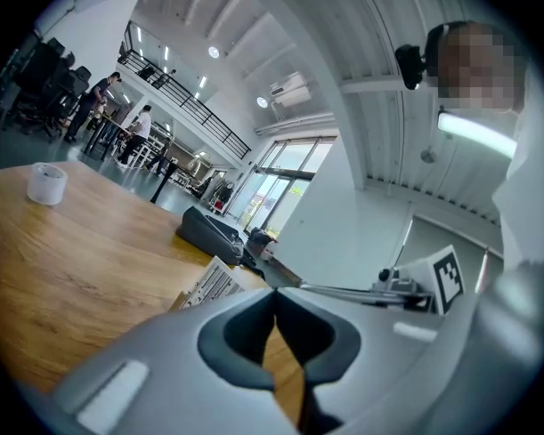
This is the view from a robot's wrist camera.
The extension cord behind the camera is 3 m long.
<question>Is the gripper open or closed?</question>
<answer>Slightly open</answer>
<question>Please report the distance between the lens and the spot at (207, 284). (Unit: m) Answer in a sentence.</question>
<answer>In this image, the depth of the spot at (207, 284) is roughly 0.21 metres.</answer>
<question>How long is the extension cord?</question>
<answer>3 m</answer>
<question>From the camera's point of view, how much farther is the spot at pixel (350, 193) than the spot at pixel (355, 261)? (Unit: m) Answer in a sentence.</question>
<answer>From the camera, the spot at pixel (350, 193) is more distant than the spot at pixel (355, 261) by 0.51 metres.</answer>
<question>Can you tell how far the spot at pixel (164, 127) is from the camera? (Unit: m) Answer in a sentence.</question>
<answer>In camera coordinates, the spot at pixel (164, 127) has a depth of 3.79 metres.</answer>
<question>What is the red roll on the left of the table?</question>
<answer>The roll-like object on the left of the table is white, not red.</answer>
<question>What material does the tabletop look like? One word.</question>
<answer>Wood</answer>
